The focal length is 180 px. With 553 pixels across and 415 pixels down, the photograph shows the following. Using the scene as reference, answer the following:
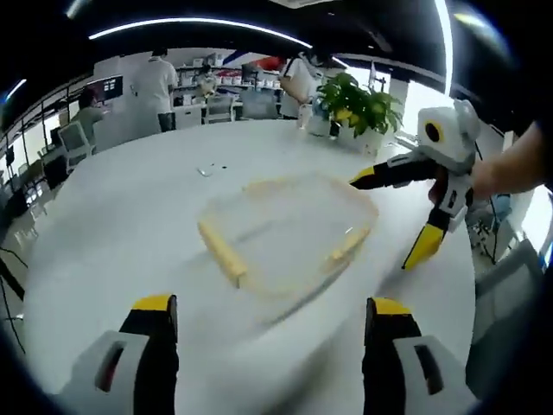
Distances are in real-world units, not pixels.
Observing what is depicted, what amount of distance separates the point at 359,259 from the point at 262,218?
5.89 inches

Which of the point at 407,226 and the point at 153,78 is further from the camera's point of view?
the point at 153,78

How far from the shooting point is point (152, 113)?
1.64 metres

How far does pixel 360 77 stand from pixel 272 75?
107.62 inches

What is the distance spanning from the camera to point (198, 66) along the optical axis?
11.952 ft

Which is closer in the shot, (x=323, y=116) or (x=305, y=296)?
(x=305, y=296)

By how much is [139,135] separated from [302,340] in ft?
8.48

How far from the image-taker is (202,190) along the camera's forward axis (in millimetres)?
314

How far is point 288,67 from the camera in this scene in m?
1.13

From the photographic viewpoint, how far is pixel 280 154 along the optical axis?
51.3cm

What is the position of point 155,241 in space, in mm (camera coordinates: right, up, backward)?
(-157, -37, -205)

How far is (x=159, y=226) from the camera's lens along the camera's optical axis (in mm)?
227

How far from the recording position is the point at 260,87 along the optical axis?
4016 millimetres

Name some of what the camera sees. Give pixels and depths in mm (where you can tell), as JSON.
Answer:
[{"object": "potted plant", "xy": [359, 107], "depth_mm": 551}, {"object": "white counter", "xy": [104, 216]}, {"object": "container", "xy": [289, 230], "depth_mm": 254}]

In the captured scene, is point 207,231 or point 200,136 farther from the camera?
point 200,136

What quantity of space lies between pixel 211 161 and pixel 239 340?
1.324 feet

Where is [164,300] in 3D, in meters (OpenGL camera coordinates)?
(-0.062, -0.049, -0.082)

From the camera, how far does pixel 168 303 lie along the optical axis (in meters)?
0.08
